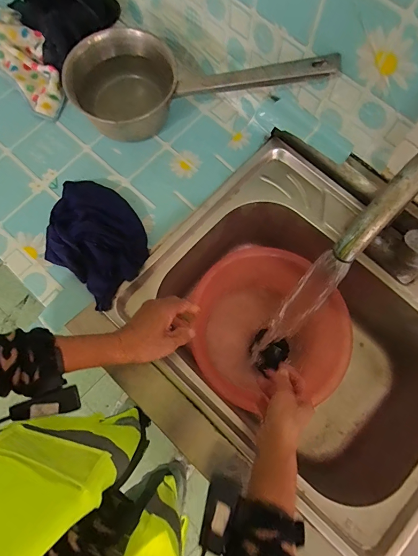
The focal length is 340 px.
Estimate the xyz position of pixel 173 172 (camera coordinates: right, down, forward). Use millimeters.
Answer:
(-61, -182, 591)

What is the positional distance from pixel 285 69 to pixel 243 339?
0.48 meters

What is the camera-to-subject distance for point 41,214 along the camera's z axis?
56.8 cm

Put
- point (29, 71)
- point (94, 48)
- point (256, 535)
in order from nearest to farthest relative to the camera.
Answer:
point (256, 535) → point (94, 48) → point (29, 71)

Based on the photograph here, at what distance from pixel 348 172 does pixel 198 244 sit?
10.61 inches

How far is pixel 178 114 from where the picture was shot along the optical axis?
0.63 meters

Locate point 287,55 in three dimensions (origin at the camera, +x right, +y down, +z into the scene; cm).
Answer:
(11.5, -32.6, 50.0)

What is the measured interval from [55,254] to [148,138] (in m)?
0.26

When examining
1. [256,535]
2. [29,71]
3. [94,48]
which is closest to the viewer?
[256,535]

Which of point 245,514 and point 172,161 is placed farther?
point 172,161

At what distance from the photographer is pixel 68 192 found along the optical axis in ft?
1.81

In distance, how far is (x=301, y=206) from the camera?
57.9 centimetres

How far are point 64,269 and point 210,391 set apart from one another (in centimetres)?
30.0

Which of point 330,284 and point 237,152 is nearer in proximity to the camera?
point 330,284

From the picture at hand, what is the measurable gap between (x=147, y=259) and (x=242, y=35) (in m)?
0.38

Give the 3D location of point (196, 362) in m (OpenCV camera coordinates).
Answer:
(-0.019, 0.134, 0.546)

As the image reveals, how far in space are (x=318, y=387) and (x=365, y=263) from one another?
0.736 ft

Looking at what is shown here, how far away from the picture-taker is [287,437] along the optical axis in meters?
0.40

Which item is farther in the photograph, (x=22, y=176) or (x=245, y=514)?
(x=22, y=176)

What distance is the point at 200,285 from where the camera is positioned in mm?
612

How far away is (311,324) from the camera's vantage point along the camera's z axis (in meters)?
0.68

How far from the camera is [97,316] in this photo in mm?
526

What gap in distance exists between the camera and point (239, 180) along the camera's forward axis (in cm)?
58.4
